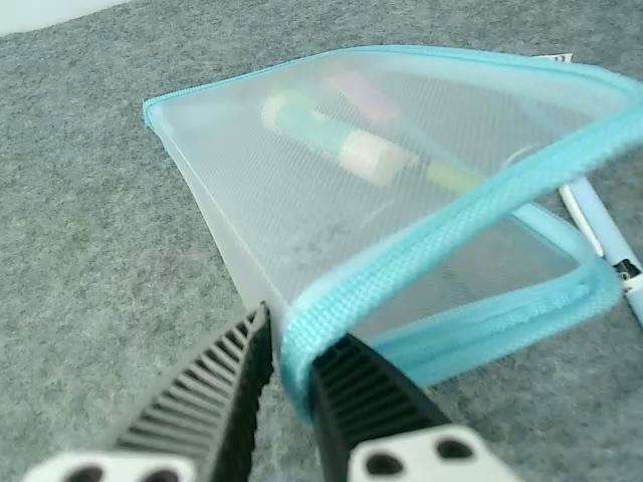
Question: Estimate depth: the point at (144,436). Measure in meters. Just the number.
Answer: 0.079

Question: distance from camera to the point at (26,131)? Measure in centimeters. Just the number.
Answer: 25.9

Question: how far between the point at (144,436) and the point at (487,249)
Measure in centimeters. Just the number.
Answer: 15.1

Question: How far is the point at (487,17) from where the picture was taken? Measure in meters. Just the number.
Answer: 0.236

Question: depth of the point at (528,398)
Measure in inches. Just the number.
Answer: 6.5

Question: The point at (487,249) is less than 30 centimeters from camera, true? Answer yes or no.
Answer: Yes.

